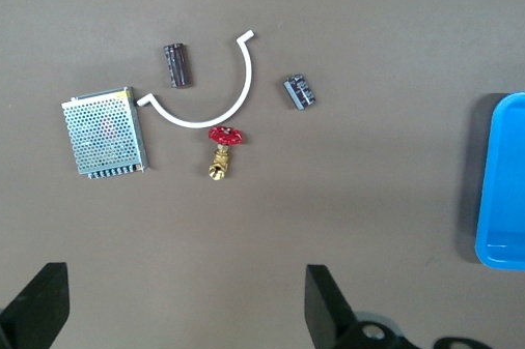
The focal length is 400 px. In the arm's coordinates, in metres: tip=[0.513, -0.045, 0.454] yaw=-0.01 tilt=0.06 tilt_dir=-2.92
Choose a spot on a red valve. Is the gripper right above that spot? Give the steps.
Red valve: at (227, 136)
Spot straight below the gripper: (221, 147)
Error right in the picture: about 0.010 m
Error up in the picture: about 0.017 m
Picture right, in the arm's axes = (cos(yaw), sin(yaw)) = (cos(-0.01), sin(-0.01)) = (1.000, -0.010)
Picture up, in the arm's axes = (-sin(yaw), cos(yaw)) = (0.010, 1.000)
Move = error right * picture right + error up * picture up = 0.010 * (1.000, -0.010) + 0.017 * (0.010, 1.000) = (0.010, 0.017) m
Goal = tip + move = (0.513, -0.045) + (0.010, 0.017) = (0.523, -0.028) m
Distance to move = sqrt(0.010^2 + 0.017^2) = 0.01972 m
Lined up (within 0.02 m)? 0.01972 < 0.02, so yes
